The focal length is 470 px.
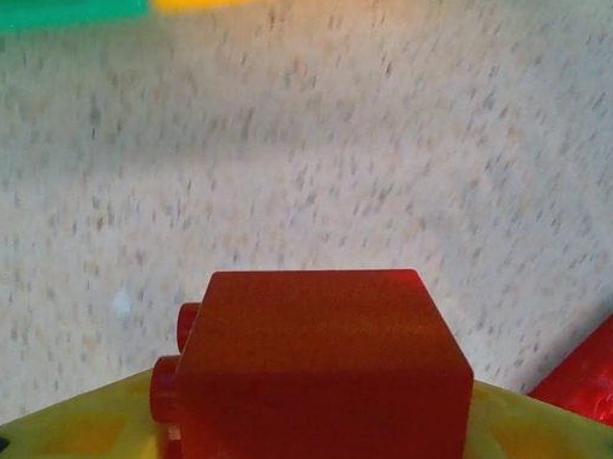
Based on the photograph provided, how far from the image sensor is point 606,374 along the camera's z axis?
19.3cm

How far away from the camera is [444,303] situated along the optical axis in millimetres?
199

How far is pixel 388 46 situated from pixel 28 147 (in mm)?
140

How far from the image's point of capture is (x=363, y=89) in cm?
18.3

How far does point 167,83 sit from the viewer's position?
17.1cm

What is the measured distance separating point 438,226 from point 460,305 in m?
0.036

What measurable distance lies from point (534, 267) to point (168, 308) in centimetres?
15.5

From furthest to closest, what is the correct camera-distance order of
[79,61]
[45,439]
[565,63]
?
[565,63]
[79,61]
[45,439]

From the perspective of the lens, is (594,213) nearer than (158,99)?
No

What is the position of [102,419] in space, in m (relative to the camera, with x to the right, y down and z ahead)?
(-0.030, 0.028, 0.070)

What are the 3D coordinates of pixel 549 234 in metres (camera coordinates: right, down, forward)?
(0.106, 0.002, 0.203)

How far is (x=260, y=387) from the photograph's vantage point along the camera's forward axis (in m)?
0.063

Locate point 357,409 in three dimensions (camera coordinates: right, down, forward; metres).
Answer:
(0.007, 0.024, 0.064)

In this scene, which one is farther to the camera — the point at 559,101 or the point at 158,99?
the point at 559,101

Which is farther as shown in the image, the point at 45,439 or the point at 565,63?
the point at 565,63

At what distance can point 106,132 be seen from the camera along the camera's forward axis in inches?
6.68

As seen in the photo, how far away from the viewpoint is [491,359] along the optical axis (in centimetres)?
20.6

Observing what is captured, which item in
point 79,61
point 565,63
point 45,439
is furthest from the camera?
point 565,63

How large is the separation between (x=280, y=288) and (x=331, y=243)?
4.07 inches

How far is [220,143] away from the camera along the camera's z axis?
17.7cm

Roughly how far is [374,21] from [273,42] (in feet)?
0.134

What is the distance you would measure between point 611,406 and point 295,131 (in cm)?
17.1

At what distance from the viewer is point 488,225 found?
198mm
